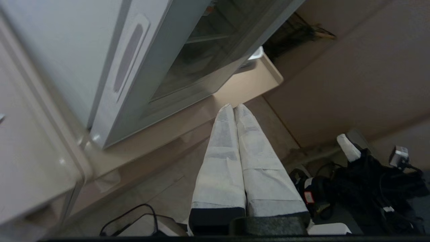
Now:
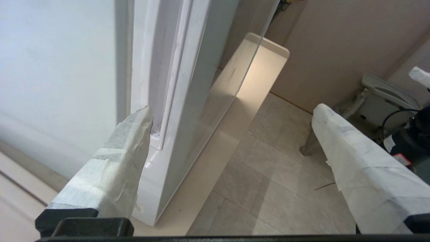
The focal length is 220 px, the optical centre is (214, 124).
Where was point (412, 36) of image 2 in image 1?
[409, 116]
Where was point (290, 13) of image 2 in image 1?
[320, 45]
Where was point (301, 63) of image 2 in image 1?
[308, 94]
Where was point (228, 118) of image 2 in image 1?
[198, 107]
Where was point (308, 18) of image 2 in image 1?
[332, 57]
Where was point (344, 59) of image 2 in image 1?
[345, 108]
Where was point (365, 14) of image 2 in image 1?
[381, 78]
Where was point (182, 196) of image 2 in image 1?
[132, 142]
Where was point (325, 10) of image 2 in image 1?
[349, 58]
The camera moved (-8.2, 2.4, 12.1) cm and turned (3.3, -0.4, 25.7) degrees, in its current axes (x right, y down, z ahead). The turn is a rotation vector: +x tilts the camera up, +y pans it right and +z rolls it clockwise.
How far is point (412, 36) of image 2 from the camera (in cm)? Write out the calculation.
Match in image 1: (409, 116)
Lens distortion: small
Corrected for the turn = (409, 116) rotated by (-3.3, 0.4, -25.7) degrees = (390, 45)
Parallax in x = 390 - 412 = -22 px
Pixels from centre = 390 - 214 = 176 px
Depth = (focal length · move right - pixels from centre · move ahead) / parallax = (220 · (-8.2) - 176 · 12.1) / (-22) = (-1804 - 2129.6) / (-22) = -3933.6 / (-22) = 178.8 cm
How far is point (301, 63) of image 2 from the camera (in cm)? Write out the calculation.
Match in image 1: (308, 94)
Lens distortion: small
Corrected for the turn = (308, 94) rotated by (-3.3, 0.4, -25.7) degrees = (289, 69)
Parallax in x = 289 - 301 = -12 px
Pixels from centre = 289 - 214 = 75 px
Depth = (focal length · move right - pixels from centre · move ahead) / parallax = (220 · (-8.2) - 75 · 12.1) / (-12) = (-1804 - 907.5) / (-12) = -2711.5 / (-12) = 226.0 cm
